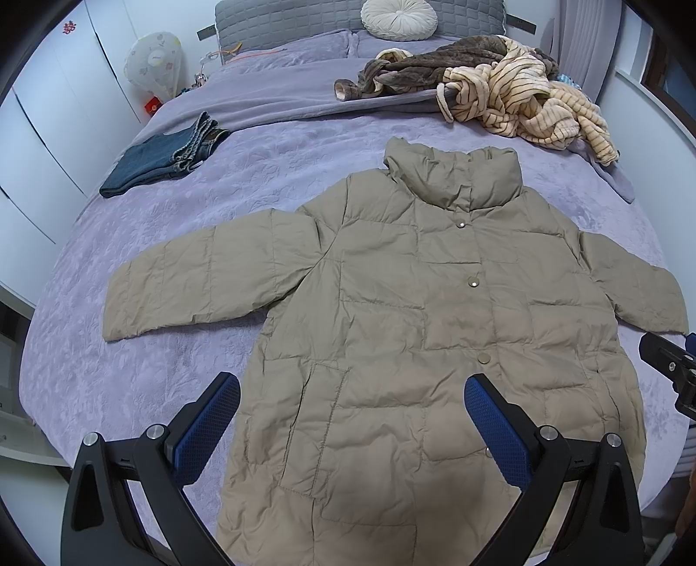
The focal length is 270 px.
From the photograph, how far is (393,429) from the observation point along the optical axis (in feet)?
0.774

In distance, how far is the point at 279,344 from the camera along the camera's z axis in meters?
0.300

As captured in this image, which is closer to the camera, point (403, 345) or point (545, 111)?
point (403, 345)

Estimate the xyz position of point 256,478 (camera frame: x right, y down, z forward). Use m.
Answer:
(-0.099, 0.193, 0.226)

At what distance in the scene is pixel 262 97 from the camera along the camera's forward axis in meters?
0.592

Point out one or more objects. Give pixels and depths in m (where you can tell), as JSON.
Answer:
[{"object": "beige puffer coat", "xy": [435, 331], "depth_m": 0.282}, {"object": "grey headboard", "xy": [283, 21]}, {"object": "round cushion", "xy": [397, 20]}, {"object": "bed", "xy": [278, 156], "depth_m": 0.475}]

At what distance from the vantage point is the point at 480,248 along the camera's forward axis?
338 mm

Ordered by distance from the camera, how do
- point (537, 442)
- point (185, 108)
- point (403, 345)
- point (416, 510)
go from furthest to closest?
point (185, 108) → point (403, 345) → point (416, 510) → point (537, 442)

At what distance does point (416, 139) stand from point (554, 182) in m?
0.310

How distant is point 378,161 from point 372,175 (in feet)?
0.310

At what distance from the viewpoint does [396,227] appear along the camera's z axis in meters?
0.356

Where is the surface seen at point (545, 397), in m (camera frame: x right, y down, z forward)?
(0.212, 0.109, 0.220)

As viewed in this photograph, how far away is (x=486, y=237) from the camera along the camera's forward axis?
1.130 feet

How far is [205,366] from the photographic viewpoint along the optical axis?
30.8 centimetres

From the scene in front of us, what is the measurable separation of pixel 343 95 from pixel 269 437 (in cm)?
74.6

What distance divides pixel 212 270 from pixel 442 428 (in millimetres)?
343

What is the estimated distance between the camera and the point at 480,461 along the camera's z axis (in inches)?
7.87

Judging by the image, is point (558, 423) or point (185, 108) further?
point (185, 108)
